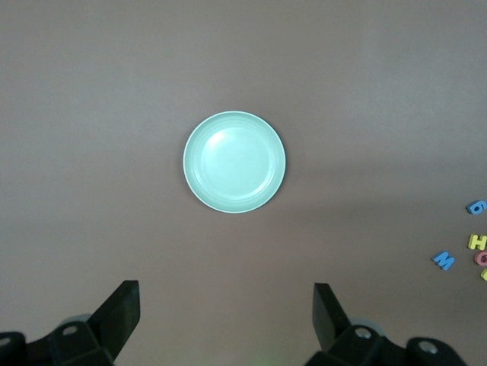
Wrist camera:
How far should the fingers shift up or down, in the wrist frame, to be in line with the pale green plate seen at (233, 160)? up: 7.6 cm
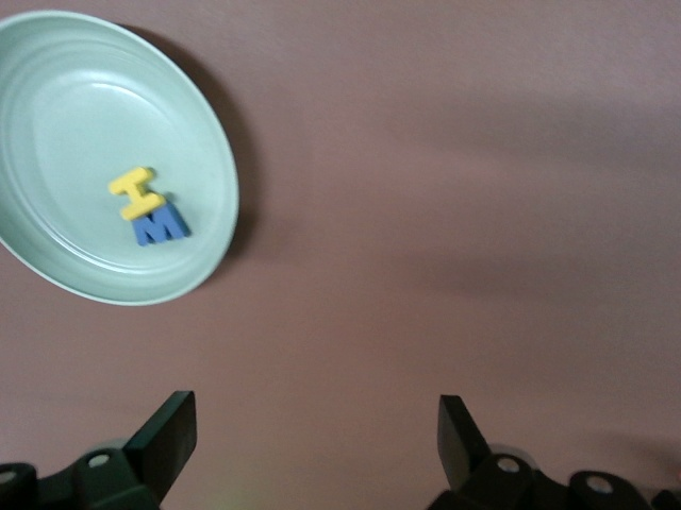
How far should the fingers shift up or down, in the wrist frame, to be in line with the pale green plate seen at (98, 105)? up: 15.7 cm
